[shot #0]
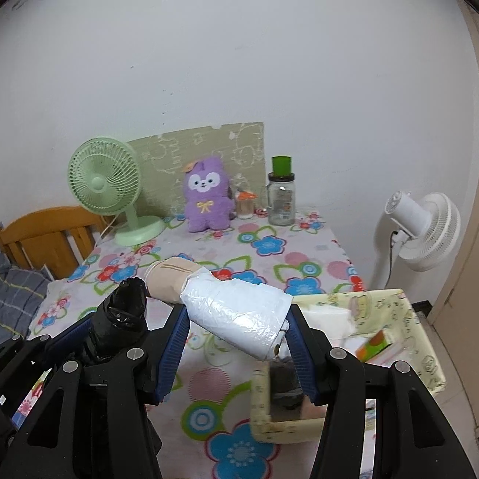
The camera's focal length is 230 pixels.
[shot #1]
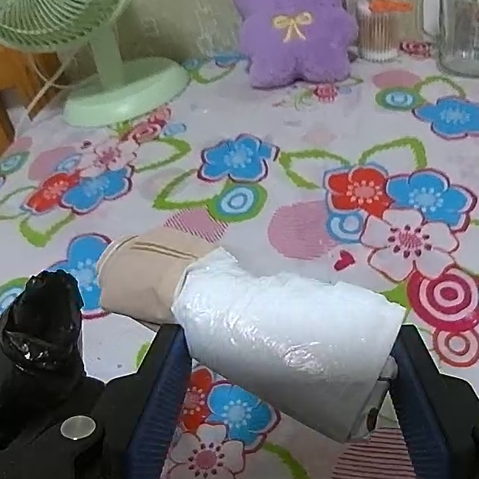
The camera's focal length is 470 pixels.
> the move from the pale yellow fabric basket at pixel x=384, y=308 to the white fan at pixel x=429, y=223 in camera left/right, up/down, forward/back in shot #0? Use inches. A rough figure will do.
right by 17; up by 7; forward by 11
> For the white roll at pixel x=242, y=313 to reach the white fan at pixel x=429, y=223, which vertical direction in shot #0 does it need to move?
up
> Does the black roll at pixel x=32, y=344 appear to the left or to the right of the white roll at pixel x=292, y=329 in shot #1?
left
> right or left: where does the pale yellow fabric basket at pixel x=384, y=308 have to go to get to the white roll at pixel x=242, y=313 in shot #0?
left
